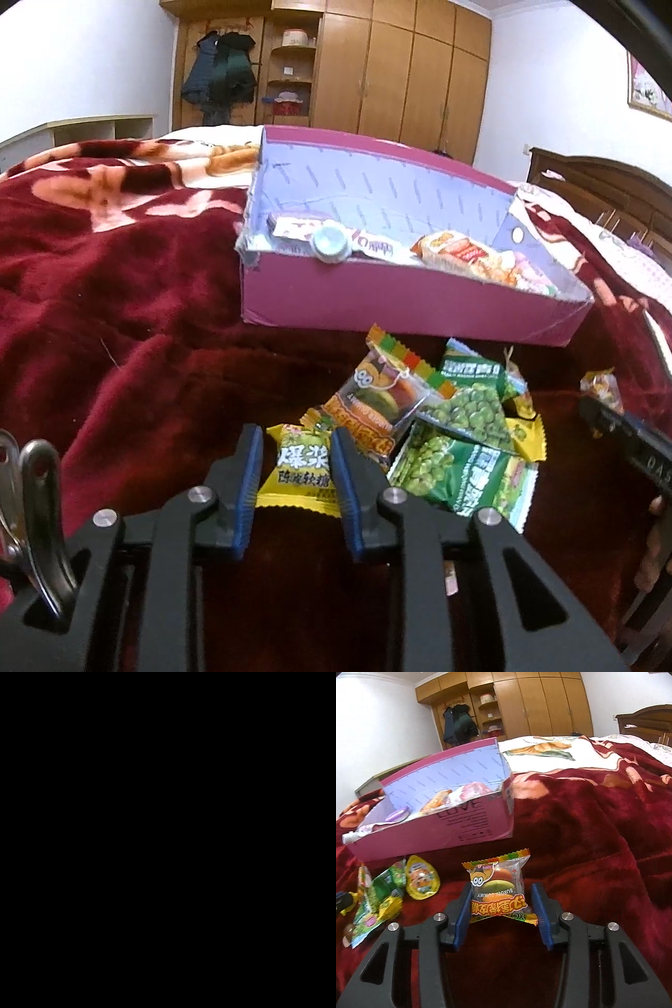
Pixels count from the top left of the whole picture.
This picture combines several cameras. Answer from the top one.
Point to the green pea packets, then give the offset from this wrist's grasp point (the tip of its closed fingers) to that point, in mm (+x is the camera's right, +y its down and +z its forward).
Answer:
(466, 440), offset (80, 6, 8)

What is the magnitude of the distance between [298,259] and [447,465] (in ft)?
0.377

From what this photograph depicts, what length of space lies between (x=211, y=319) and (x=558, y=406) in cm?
24.6

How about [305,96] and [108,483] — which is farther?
[305,96]

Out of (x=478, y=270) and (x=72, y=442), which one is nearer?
(x=72, y=442)

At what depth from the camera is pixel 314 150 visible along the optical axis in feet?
0.809

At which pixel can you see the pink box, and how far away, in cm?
[409, 306], 17.2 cm

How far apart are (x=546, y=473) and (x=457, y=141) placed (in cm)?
321.4

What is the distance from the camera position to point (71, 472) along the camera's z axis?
0.266 feet

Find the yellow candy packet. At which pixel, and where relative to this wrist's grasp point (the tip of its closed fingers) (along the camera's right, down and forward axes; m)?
(304, 469), offset (0.007, 0.007, -0.017)

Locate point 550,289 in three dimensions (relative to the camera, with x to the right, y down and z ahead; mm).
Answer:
(182, -41, 220)

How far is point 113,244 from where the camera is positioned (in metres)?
0.172

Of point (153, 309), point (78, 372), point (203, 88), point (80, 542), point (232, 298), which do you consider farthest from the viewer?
point (203, 88)

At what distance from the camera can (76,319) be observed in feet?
0.416

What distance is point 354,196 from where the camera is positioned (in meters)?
0.286

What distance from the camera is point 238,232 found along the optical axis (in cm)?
24.0

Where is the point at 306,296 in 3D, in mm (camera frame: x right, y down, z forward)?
(-15, -20, 160)

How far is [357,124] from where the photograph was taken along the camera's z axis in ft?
7.675

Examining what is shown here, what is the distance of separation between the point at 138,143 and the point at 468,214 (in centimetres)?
44.5

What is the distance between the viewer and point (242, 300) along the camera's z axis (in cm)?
15.8
